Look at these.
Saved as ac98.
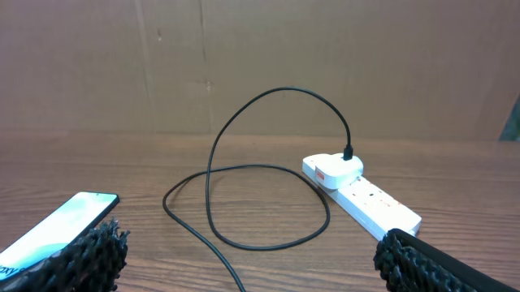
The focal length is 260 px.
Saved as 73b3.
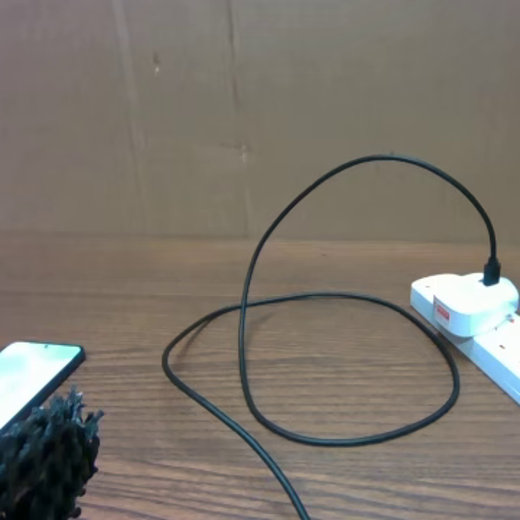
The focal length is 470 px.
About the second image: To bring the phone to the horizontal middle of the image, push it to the right.
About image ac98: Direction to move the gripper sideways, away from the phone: right.
